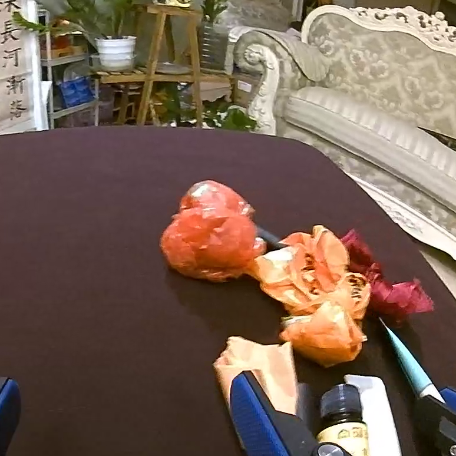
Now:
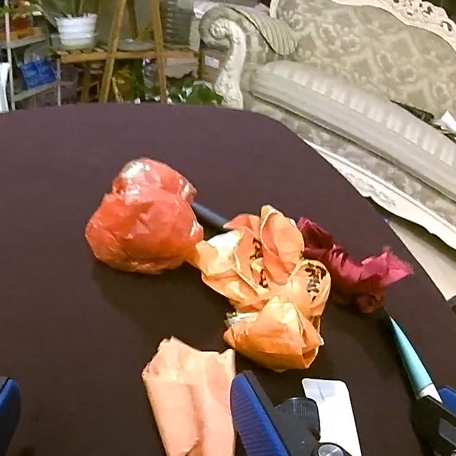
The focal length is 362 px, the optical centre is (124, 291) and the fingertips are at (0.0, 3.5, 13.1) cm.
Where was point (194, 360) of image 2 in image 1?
[258, 352]
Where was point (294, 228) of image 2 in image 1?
[340, 245]
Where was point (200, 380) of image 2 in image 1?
[264, 369]
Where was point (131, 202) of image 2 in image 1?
[207, 217]
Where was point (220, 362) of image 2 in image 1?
[281, 352]
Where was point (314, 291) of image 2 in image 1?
[357, 297]
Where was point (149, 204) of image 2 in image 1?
[223, 219]
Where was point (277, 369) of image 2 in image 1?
[326, 363]
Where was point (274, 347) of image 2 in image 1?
[325, 342]
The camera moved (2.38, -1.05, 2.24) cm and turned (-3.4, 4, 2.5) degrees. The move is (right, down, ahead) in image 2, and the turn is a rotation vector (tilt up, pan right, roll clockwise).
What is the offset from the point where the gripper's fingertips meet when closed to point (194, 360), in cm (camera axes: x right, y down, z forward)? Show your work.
Same point in image 1: (258, 352)
Lens distortion: too large to triangulate
Depth by eye ≈ 13.0 cm
Right of the camera = (x - centre x) * depth / focal length = (194 - 124) * 13.0 / 362 = 2.5 cm
Down from the camera = (y - centre y) * depth / focal length = (360 - 291) * 13.0 / 362 = 2.5 cm
Offset = (right, down, depth) - fingertips = (2.5, 2.5, 13.0) - (0.0, 3.5, 13.1) = (2.5, -1.0, -0.1) cm
If I closed now, would that point be between the fingertips? maybe
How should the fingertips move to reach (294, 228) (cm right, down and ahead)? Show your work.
Same point in image 1: (340, 245)
Lens distortion: too large to triangulate
Depth by eye ≈ 14.3 cm
Right of the camera ≈ 7.4 cm
Down from the camera ≈ -2.7 cm
Offset = (right, down, depth) - fingertips = (7.4, -2.7, 14.3) - (0.0, 3.5, 13.1) = (7.4, -6.2, 1.2) cm
If I closed now, would that point be between the fingertips? no
